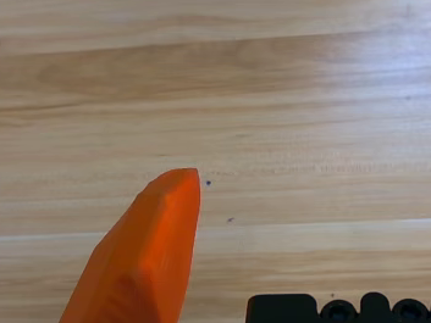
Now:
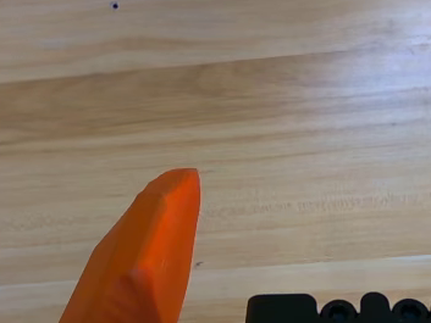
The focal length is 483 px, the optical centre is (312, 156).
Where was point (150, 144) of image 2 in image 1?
[194, 109]
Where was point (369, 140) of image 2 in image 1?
[386, 112]
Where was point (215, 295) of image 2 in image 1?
[243, 249]
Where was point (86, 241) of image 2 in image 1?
[132, 196]
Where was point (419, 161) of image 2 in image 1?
[429, 132]
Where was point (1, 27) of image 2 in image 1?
[73, 3]
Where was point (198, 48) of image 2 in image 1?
[240, 25]
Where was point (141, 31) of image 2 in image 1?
[192, 9]
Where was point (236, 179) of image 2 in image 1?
[267, 143]
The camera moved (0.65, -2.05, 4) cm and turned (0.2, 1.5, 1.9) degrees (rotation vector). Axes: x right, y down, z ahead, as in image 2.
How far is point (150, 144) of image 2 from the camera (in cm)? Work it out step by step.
Same point in image 1: (194, 109)
Lens distortion: small
With the camera's turn undone = (194, 109) rotated by (-0.2, -1.5, -1.9) degrees = (179, 115)
Disparity in x = 179 - 150 = 29 px
Pixels from centre = 179 - 312 = -133 px
Depth = (focal length × move right - pixels from centre × move ahead) / disparity = (483 × 0.65 - (-133) × 4) / 29 = (313.95 - (-532)) / 29 = 845.95 / 29 = 29.2 cm
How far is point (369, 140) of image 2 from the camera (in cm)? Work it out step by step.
Same point in image 1: (386, 112)
Lens distortion: small
With the camera's turn undone = (386, 112) rotated by (-0.2, -1.5, -1.9) degrees = (372, 112)
Disparity in y = 112 - 140 = -28 px
Pixels from centre = 112 - 156 = -44 px
Depth = (focal length × move down - pixels from centre × move ahead) / disparity = (483 × (-2.05) - (-44) × 4) / (-28) = (-990.15 - (-176)) / (-28) = -814.15 / (-28) = 29.1 cm
